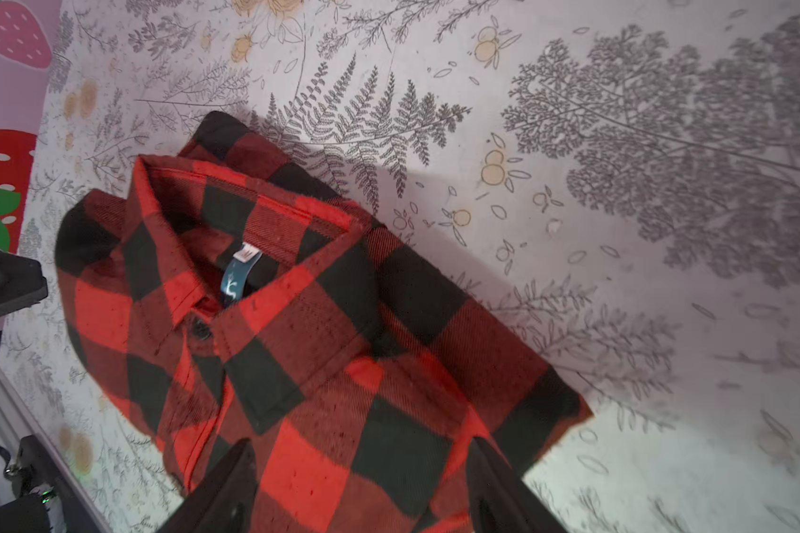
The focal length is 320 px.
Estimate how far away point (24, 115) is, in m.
0.437
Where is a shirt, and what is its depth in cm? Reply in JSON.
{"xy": [358, 365], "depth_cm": 13.8}
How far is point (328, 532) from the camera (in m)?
0.144
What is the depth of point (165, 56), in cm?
28.6
